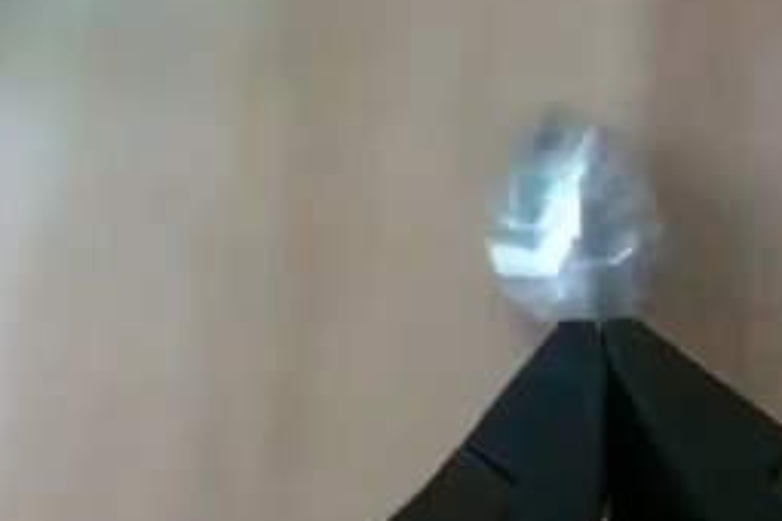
(1) How wide is the spoon at x=571, y=222 from the gripper's point of view? Use millimeters.
Solution: 33 mm
(2) Checking: how far is the spoon at x=571, y=222 from my camera right now? Use millimeters.
Solution: 190 mm
